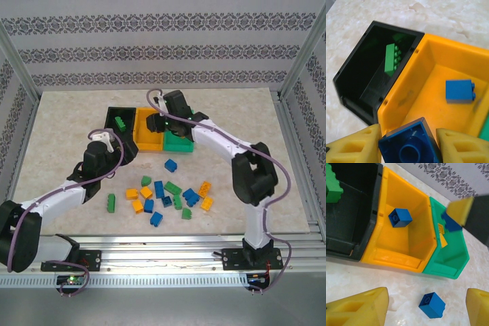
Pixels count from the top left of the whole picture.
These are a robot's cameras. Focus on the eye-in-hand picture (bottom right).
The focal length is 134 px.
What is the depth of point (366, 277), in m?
0.22
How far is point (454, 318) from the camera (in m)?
0.33
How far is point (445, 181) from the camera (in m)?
0.53
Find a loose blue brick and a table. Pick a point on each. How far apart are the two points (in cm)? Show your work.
Loose blue brick: pixel (432, 305), depth ~ 25.4 cm
Table: pixel (353, 271), depth ~ 21.4 cm
Difference across the image ~ 14.6 cm
Depth difference = 25.4 - 21.4 = 4.0 cm
Distance = sqrt(difference across the image**2 + depth difference**2) = sqrt(14.6**2 + 4.0**2) = 15.1 cm
